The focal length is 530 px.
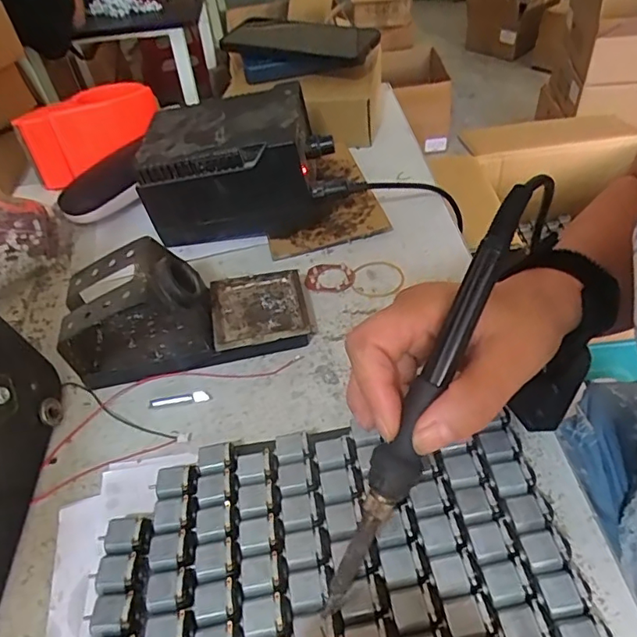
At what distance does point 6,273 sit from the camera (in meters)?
0.426

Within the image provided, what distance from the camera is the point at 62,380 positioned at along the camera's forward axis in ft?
1.266

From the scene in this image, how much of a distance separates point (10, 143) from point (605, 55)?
55.92 inches

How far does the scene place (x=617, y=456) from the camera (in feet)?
1.370

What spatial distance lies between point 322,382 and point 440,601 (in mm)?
153

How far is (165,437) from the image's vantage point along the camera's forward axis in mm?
340

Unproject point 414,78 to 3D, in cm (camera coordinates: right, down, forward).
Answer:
(37.0, -92.2, 201.9)

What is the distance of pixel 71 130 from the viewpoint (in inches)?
21.08

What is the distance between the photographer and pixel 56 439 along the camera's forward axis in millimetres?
347

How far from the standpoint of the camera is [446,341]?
0.748 ft

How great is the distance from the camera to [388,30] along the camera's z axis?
6.136ft

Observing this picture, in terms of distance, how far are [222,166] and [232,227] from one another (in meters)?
0.059

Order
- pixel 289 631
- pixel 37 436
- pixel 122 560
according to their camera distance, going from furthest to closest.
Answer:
pixel 37 436 → pixel 122 560 → pixel 289 631

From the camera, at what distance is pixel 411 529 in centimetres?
27.0

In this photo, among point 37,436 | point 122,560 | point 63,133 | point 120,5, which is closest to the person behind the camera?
point 122,560

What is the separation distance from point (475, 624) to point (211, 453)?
6.54 inches

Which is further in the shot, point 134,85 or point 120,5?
point 120,5

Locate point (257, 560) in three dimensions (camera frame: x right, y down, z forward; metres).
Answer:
(-0.031, 0.123, 0.268)

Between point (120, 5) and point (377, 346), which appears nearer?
point (377, 346)

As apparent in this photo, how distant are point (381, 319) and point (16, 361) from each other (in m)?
0.244

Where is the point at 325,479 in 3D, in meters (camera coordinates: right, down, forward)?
(0.004, 0.091, 0.295)

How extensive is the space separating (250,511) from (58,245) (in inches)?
13.19

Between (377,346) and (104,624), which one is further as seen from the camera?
(104,624)
